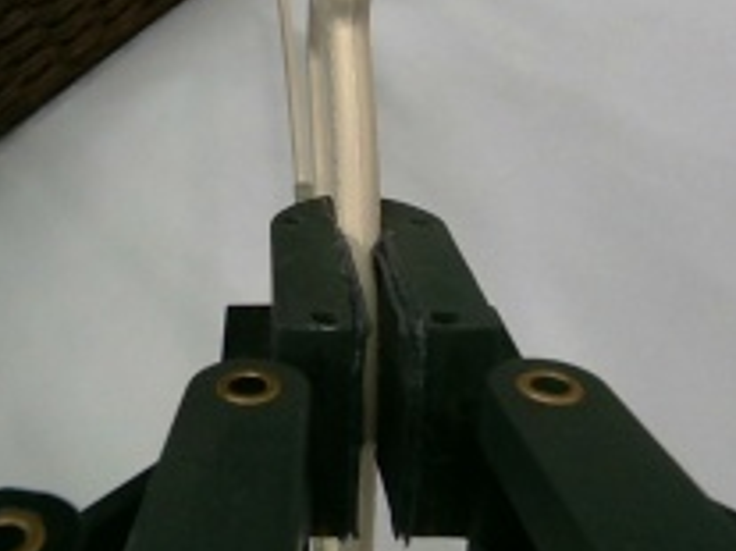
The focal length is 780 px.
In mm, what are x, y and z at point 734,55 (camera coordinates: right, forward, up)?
(126, 277, 77)

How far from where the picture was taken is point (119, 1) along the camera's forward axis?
351 mm

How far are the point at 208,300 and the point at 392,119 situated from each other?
100 mm

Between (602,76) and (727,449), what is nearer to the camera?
(727,449)

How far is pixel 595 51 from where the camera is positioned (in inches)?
11.54

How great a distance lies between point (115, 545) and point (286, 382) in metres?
0.02

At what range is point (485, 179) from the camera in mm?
271

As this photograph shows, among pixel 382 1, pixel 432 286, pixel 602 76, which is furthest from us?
pixel 382 1

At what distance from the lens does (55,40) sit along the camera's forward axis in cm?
34.0

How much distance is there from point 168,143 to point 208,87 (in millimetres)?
35

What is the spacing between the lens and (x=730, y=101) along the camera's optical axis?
0.871ft

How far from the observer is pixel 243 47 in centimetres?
34.8

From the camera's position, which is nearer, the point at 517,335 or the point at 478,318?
the point at 478,318

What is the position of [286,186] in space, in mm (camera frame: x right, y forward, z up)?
(-32, 291, 34)

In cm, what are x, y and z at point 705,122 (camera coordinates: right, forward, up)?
(11.0, 26.2, 5.1)

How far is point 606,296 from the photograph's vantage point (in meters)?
0.23

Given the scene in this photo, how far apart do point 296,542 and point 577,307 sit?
192 millimetres

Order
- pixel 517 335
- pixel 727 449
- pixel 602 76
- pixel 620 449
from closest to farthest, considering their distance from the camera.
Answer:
pixel 620 449 < pixel 727 449 < pixel 517 335 < pixel 602 76

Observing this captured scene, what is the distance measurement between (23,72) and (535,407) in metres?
0.33

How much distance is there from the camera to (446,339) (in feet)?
0.26

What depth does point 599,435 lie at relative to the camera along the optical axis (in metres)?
0.07

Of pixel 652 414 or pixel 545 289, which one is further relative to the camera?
pixel 545 289

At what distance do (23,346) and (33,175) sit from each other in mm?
93
